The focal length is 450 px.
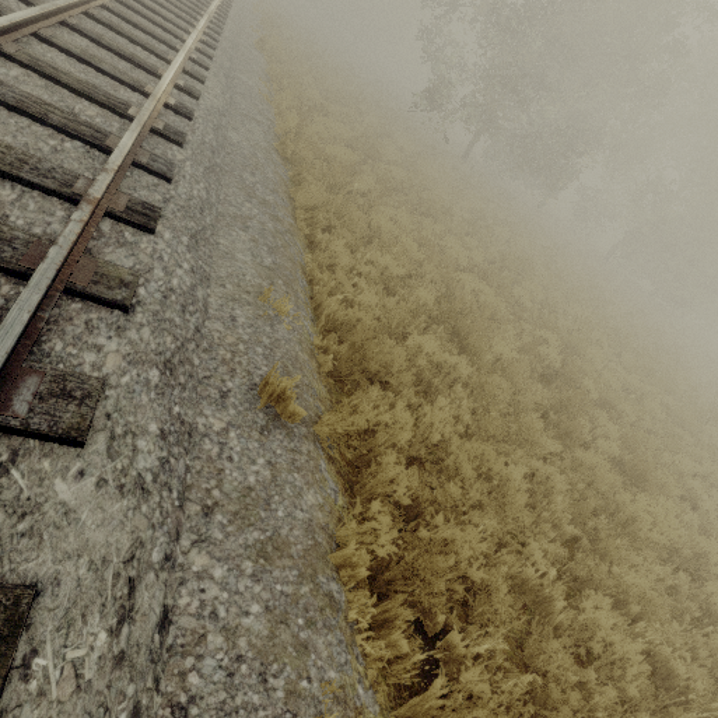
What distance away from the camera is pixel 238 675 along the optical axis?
2.07 metres

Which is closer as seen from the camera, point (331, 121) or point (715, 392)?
point (331, 121)

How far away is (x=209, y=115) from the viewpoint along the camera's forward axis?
25.2 ft

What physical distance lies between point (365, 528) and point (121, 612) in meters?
1.67

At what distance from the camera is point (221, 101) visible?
29.0 ft

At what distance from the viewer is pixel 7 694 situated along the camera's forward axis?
154 cm

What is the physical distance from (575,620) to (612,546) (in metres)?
1.26

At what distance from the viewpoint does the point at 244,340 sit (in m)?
4.00

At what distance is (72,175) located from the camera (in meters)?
4.10

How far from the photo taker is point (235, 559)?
249 centimetres

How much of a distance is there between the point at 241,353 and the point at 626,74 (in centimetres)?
2872

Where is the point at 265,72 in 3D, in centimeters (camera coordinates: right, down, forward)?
(-288, -881, 1460)

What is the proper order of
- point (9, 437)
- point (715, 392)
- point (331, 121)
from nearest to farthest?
point (9, 437), point (331, 121), point (715, 392)

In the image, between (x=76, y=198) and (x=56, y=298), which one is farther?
(x=76, y=198)

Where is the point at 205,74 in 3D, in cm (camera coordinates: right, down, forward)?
(-303, -557, 935)

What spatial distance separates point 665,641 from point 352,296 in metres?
5.56

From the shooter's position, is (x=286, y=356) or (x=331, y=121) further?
(x=331, y=121)

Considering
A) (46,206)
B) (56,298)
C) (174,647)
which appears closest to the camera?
(174,647)

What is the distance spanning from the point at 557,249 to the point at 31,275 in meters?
22.5

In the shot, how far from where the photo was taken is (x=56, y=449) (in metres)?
2.29

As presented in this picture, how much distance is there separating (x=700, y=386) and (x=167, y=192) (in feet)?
65.3

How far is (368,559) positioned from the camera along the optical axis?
297 cm

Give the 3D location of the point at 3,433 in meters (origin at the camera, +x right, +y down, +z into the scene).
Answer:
(-1.73, 0.37, 2.22)
